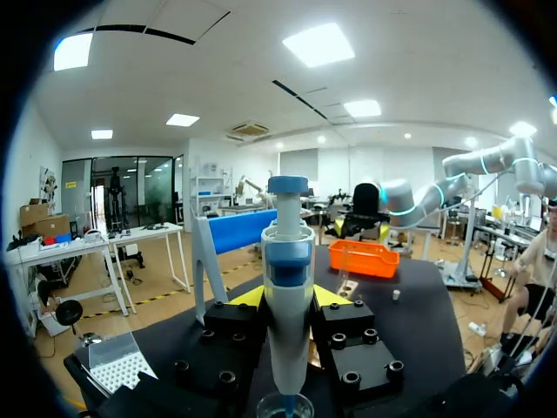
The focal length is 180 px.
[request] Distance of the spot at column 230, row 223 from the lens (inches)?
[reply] 14.0 in
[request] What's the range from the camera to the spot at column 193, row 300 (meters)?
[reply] 1.586 m
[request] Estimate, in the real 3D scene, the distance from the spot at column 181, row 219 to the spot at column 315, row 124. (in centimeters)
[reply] 496.4 cm
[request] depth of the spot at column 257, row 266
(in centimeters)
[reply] 258.7 cm
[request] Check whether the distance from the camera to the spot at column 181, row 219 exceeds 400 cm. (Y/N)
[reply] Y
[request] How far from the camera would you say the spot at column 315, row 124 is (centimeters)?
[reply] 389.3 cm
